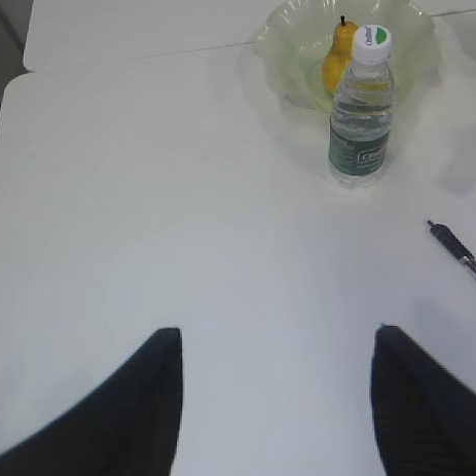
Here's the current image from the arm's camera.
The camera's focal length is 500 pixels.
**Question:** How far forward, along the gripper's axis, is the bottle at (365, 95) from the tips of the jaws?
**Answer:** 36.1 cm from the fingertips.

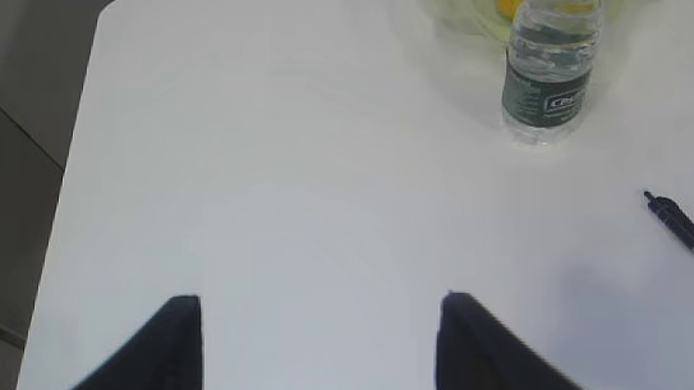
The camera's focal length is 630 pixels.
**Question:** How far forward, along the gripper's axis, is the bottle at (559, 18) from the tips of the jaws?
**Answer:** 31.7 cm from the fingertips.

